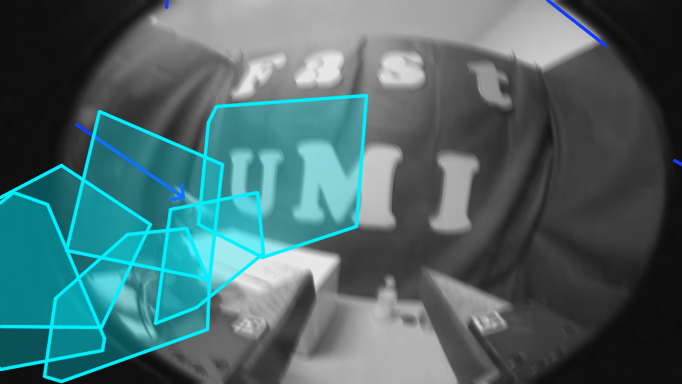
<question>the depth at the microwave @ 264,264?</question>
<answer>44.8 centimetres</answer>
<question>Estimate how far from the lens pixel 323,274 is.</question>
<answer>44.3 centimetres</answer>
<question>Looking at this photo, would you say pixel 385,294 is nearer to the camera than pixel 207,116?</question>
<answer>yes</answer>
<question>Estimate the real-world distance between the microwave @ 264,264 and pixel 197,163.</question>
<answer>80.0 centimetres</answer>
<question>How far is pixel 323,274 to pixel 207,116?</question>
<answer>110.6 centimetres</answer>
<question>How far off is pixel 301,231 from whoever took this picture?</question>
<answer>72.0 centimetres</answer>
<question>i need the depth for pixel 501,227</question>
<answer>55.7 centimetres</answer>
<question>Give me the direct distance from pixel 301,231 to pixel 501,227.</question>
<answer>75.1 centimetres</answer>
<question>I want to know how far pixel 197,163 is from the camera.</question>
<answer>86.5 centimetres</answer>
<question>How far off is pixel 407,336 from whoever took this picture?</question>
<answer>44.1 centimetres</answer>
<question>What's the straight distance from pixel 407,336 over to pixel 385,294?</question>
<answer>18.2 centimetres</answer>
